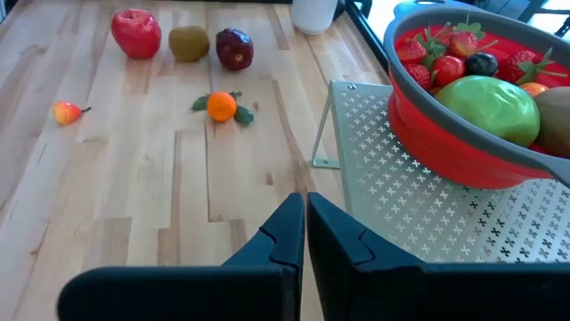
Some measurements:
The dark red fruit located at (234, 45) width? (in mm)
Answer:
63 millimetres
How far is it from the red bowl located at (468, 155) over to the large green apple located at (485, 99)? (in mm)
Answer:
47 millimetres
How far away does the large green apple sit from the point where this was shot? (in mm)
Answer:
209 millimetres
